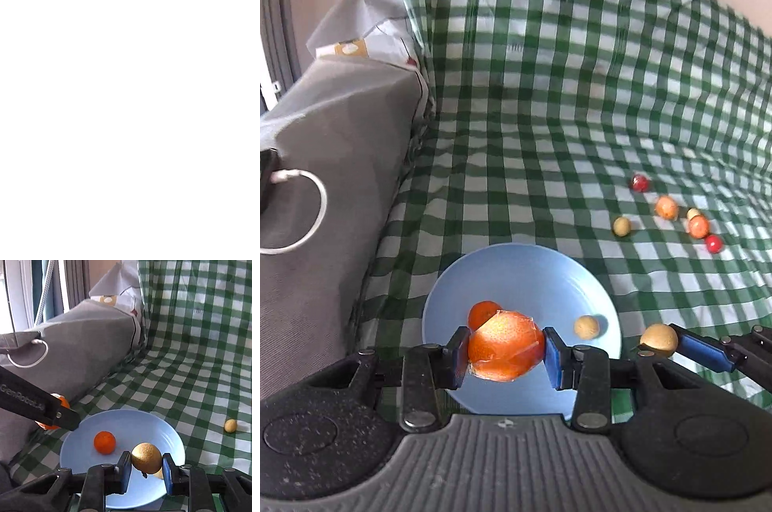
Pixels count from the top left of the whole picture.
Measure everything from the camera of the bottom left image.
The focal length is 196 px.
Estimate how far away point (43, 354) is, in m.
0.305
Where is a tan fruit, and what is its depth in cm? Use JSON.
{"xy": [147, 457], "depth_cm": 12.5}
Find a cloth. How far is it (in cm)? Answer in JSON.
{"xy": [228, 340], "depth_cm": 56.4}
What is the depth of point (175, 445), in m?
0.324
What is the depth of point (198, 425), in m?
0.387
